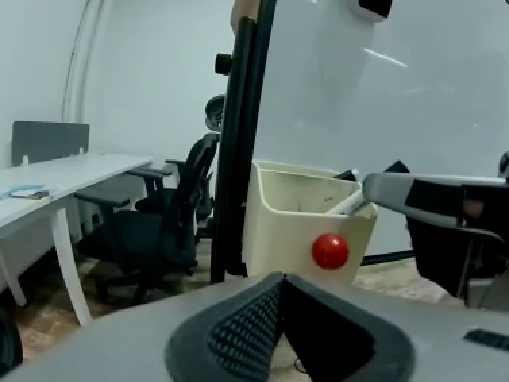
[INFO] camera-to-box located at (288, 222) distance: 0.159 m
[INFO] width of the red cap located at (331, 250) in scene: 0.031 m
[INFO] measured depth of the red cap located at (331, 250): 0.156 m
